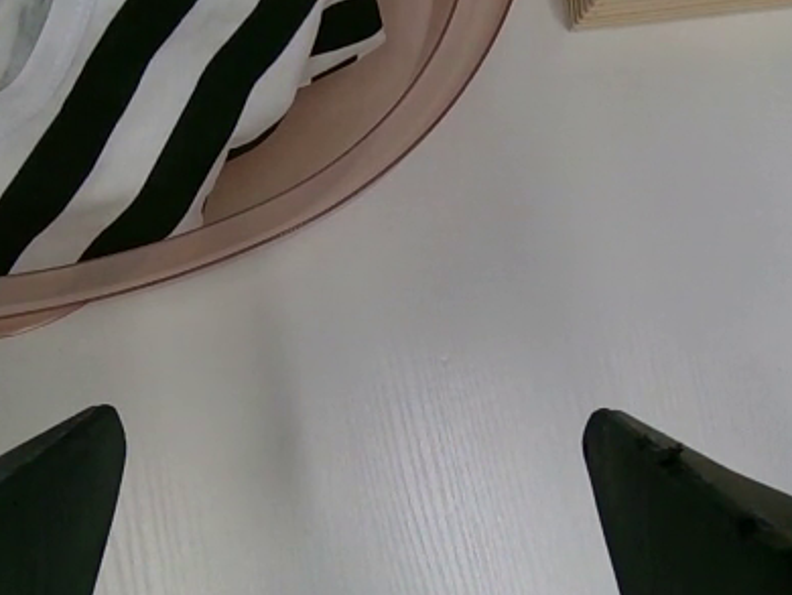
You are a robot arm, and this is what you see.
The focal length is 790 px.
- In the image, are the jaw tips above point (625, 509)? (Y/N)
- Y.
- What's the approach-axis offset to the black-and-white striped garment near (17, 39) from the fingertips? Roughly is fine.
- The black-and-white striped garment is 0.16 meters ahead.
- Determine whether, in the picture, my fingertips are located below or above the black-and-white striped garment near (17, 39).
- In the picture, the fingertips are below the black-and-white striped garment near (17, 39).
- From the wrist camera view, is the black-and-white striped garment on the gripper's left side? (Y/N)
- Y
